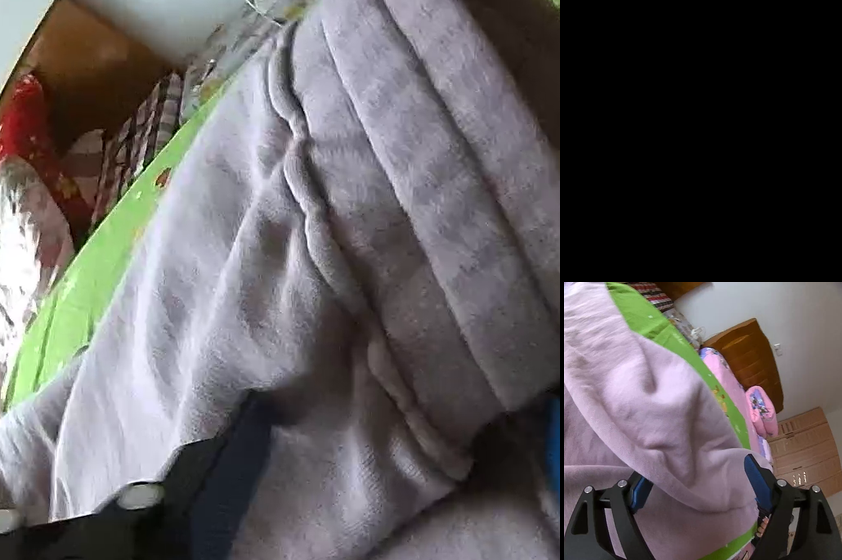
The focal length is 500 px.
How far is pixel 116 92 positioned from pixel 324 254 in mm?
1731

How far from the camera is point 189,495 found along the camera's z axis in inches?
3.06

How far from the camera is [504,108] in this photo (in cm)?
8.7

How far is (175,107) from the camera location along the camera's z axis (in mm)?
1398

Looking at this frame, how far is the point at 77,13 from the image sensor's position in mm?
1376

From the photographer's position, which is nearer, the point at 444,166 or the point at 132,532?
the point at 132,532

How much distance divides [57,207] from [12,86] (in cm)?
58.3

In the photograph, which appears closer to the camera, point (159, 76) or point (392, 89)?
point (392, 89)

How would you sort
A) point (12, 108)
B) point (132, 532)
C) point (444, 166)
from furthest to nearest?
point (12, 108) → point (444, 166) → point (132, 532)

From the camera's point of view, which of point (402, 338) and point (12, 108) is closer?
point (402, 338)

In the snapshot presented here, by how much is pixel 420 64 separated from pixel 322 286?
0.053 metres

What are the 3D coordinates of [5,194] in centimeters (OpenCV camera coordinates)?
(-85.2, -24.5, 136.1)

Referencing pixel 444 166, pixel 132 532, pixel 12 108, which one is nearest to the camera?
pixel 132 532

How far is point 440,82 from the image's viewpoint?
9.7cm

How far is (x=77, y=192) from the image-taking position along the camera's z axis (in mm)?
1462

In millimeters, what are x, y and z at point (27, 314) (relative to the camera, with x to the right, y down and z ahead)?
(-698, 90, 1259)

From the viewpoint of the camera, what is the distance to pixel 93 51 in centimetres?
148.4

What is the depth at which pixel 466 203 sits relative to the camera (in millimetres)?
91

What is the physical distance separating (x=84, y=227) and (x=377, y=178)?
1.434 metres

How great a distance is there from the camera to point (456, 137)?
9.4cm

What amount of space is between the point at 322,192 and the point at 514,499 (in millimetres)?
84

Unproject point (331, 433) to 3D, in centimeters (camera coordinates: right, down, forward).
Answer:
(1.1, 3.5, 11.2)
